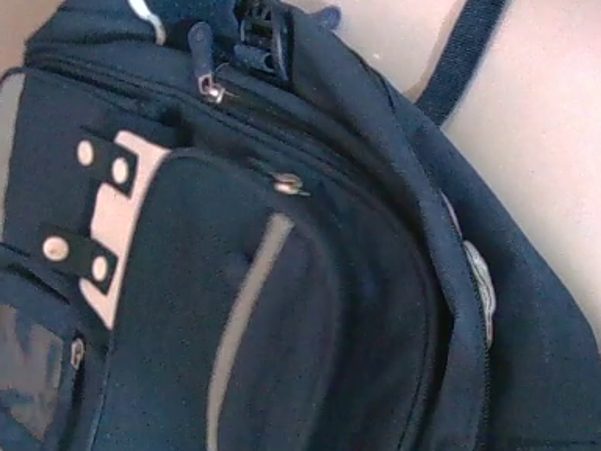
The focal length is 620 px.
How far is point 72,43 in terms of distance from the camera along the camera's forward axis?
16.31 inches

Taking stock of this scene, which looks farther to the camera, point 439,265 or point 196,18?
point 196,18

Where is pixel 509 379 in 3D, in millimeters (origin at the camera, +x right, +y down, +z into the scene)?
(72, 53, 203)

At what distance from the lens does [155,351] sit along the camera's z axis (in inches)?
12.17

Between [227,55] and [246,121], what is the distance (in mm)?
45

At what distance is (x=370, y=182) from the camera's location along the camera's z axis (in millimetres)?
243

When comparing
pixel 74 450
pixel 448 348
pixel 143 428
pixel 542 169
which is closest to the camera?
pixel 448 348

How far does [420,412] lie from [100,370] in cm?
22.6

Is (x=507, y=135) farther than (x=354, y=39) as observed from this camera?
No

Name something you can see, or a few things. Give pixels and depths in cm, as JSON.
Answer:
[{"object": "webbing strap", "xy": [481, 0], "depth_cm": 28.3}]

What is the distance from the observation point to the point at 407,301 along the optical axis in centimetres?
21.6

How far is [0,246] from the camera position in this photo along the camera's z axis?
0.449 metres

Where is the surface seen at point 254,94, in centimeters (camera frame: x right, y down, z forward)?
(-2.1, -6.2, 30.1)

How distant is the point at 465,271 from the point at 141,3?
251 mm

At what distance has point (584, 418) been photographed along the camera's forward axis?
0.651 ft

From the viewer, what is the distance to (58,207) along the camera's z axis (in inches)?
15.99

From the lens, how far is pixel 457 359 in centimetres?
20.1

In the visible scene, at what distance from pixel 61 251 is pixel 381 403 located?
0.262m
